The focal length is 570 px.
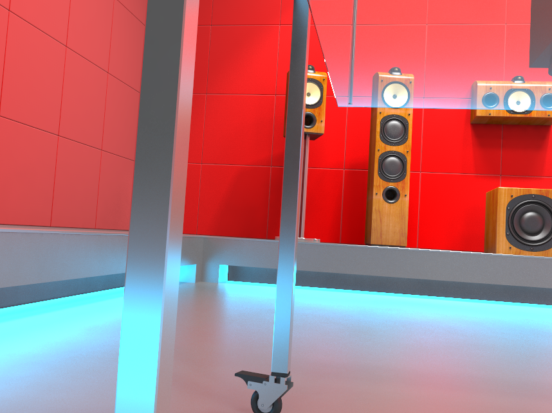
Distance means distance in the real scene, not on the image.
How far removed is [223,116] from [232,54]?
449 mm

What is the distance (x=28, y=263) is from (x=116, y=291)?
856mm

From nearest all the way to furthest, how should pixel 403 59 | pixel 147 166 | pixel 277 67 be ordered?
pixel 147 166 < pixel 403 59 < pixel 277 67

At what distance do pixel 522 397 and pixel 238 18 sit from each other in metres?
3.48

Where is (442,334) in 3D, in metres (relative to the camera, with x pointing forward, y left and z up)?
(1.78, -0.52, -0.40)

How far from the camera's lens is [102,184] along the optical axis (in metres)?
3.64

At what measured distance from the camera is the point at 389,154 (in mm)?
3232

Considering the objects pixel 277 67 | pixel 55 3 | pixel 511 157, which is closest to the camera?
pixel 55 3

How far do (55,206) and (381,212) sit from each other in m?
1.81

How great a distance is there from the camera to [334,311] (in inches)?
86.0

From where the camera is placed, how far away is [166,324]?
333 mm

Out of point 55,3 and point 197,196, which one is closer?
point 55,3

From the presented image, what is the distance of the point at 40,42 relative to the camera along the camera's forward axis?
2.90 meters

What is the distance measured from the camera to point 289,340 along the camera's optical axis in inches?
33.0

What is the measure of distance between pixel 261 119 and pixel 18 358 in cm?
298

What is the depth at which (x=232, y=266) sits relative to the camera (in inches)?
131

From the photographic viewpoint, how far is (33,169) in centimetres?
291

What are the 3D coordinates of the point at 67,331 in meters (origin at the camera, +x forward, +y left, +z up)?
(1.46, 0.53, -0.32)

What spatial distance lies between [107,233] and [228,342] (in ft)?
2.58

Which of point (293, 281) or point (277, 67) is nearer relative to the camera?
point (293, 281)

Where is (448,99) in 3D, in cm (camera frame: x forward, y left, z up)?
(78, -24, 15)

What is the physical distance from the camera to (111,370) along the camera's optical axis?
1094 millimetres

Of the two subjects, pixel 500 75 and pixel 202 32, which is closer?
pixel 500 75
